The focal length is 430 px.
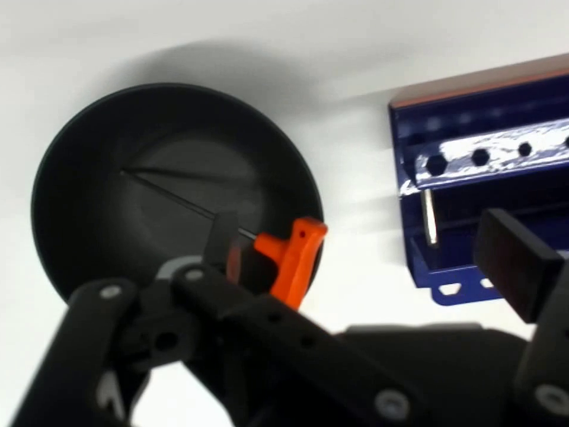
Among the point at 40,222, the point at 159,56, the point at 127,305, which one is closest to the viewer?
the point at 127,305

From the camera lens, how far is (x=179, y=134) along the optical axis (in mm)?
321

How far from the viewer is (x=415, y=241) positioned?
12.71 inches

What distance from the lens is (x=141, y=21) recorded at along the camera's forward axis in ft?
1.052

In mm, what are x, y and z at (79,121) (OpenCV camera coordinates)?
(-123, -55, 263)

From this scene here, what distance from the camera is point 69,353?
82 millimetres

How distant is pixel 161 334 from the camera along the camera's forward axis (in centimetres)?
9.9

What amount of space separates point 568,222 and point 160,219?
0.300 metres

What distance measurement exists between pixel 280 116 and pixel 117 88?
0.127m

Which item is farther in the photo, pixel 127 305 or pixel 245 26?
pixel 245 26

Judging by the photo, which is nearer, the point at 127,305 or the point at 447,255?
the point at 127,305

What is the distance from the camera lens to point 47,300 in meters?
0.390

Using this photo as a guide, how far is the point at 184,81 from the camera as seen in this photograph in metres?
0.328

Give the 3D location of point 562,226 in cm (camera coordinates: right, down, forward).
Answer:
(19.4, 0.9, 30.0)

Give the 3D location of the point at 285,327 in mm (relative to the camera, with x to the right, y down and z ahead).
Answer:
(0, 22, 84)

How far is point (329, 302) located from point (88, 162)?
211 millimetres

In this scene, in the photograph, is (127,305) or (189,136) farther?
(189,136)

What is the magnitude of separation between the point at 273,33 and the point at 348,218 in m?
0.148

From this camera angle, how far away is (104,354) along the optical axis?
3.22 inches

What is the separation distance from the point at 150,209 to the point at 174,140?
59mm

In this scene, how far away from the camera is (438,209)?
0.323 metres

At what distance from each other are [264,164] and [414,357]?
24.6 cm

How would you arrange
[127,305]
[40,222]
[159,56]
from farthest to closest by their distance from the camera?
[159,56] → [40,222] → [127,305]
